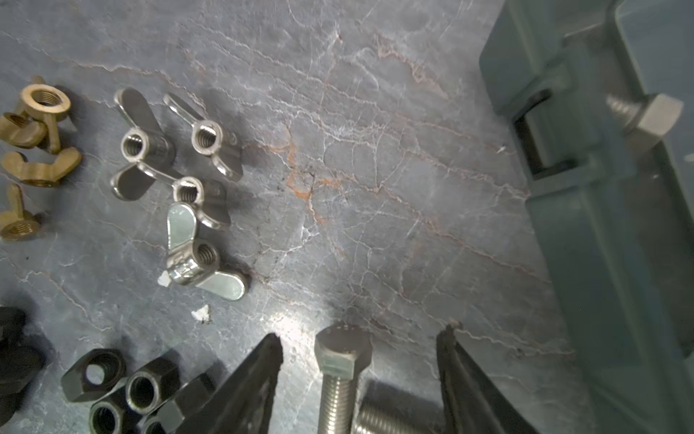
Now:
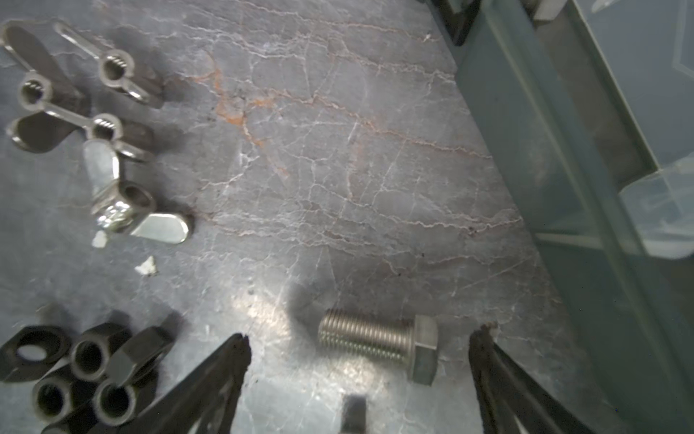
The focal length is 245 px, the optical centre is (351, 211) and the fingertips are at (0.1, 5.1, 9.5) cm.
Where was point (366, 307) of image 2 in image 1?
[401, 403]
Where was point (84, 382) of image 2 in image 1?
[135, 413]
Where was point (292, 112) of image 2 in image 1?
[357, 197]
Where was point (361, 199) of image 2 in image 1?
[411, 296]
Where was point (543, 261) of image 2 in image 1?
[591, 403]
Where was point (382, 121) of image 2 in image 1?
[443, 223]
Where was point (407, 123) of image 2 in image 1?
[468, 230]
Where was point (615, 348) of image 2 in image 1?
out of view
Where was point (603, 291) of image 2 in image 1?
out of view
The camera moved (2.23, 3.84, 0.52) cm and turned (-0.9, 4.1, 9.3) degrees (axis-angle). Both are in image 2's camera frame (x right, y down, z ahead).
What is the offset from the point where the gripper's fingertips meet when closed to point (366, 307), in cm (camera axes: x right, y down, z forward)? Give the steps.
In image 1: (401, 403)
Lens distortion: small, but non-square pixels can throw off triangulation
Estimated depth: about 11.9 cm
Right of the camera: about 0.7 cm
Down from the camera: about 4.4 cm
Offset = (right, down, depth) - fingertips = (0.7, 4.4, 11.9) - (0.1, 5.1, 9.5) = (0.6, -0.7, 2.4) cm
Between the fingers? no
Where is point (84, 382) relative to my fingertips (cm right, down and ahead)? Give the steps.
In image 1: (135, 413)
Lens distortion: small
Without the rotation = (135, 413) rotated by (0.9, -4.1, -9.3) degrees = (143, 454)
Shift in y = 454 - 382 = 72 px
Pixels from centre = 454 - 211 = 243 px
Depth = (focal length * move down - pixels from centre * move ahead) / shift = (245 * 3.84 - 243 * 0.52) / 72 = (940.8 - 126.36) / 72 = 814.44 / 72 = 11.3 cm
Right of the camera: about -12.3 cm
Down from the camera: about 7.4 cm
Offset = (right, down, depth) - fingertips = (-12.3, 7.4, 11.3) - (0.1, 5.1, 9.5) = (-12.4, 2.3, 1.8) cm
Between the fingers? no
